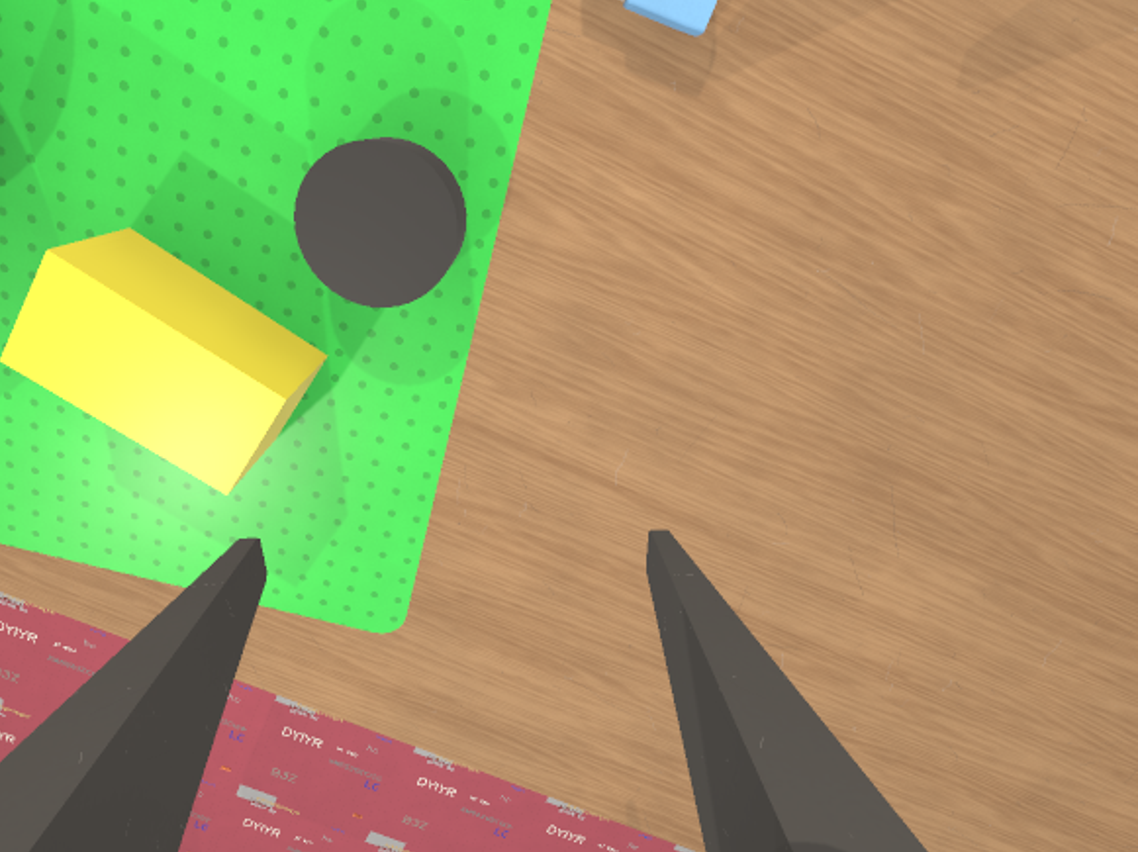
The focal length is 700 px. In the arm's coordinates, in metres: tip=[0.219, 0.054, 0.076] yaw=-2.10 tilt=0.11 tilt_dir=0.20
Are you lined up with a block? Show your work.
Block: pixel (161, 355)
Spot straight below the gripper: (506, 330)
Offset right in the picture: about -0.107 m
Offset up in the picture: about 0.005 m (measured in the arm's xy plane; from this camera angle, the point appears below the landing spot)
Picture right, in the arm's axes = (cos(yaw), sin(yaw)) = (cos(-2.10), sin(-2.10)) = (-0.505, -0.863)
Picture up, in the arm's axes = (-sin(yaw), cos(yaw)) = (0.863, -0.505)
Move = offset right * picture right + offset up * picture up = -0.107 * (-0.505, -0.863) + 0.005 * (0.863, -0.505) = (0.058, 0.090) m
Goal = tip + move = (0.219, 0.054) + (0.058, 0.090) = (0.277, 0.144) m
Length of the move = sqrt(0.058^2 + 0.090^2) = 0.107 m
Lined up (within 0.02 m)? 0.107 >= 0.02, so no
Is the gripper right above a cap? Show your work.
Cap: pixel (380, 220)
Spot straight below the gripper: (506, 330)
Offset right in the picture: about -0.037 m
Offset up in the picture: about 0.043 m
Picture right, in the arm's axes = (cos(yaw), sin(yaw)) = (cos(-2.10), sin(-2.10)) = (-0.505, -0.863)
Picture up, in the arm's axes = (-sin(yaw), cos(yaw)) = (0.863, -0.505)
Move = offset right * picture right + offset up * picture up = -0.037 * (-0.505, -0.863) + 0.043 * (0.863, -0.505) = (0.056, 0.010) m
Goal = tip + move = (0.219, 0.054) + (0.056, 0.010) = (0.275, 0.064) m
Length of the move = sqrt(0.056^2 + 0.010^2) = 0.057 m
Lined up (within 0.02 m)? 0.057 >= 0.02, so no
